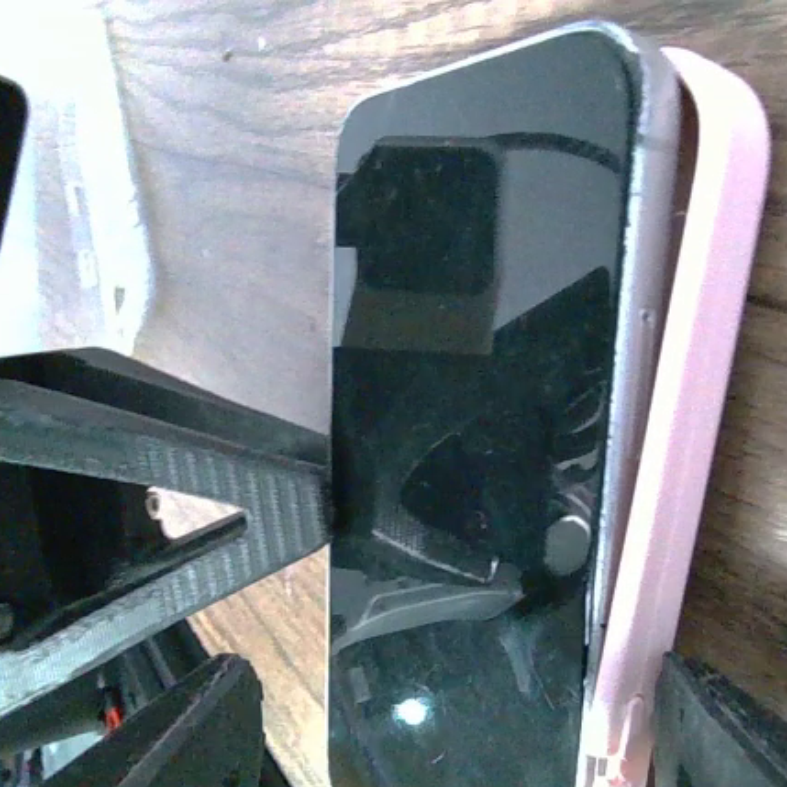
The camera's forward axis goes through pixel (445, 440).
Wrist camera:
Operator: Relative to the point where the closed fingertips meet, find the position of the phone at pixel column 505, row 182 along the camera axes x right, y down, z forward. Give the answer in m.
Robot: (0.007, -0.070, 0.003)
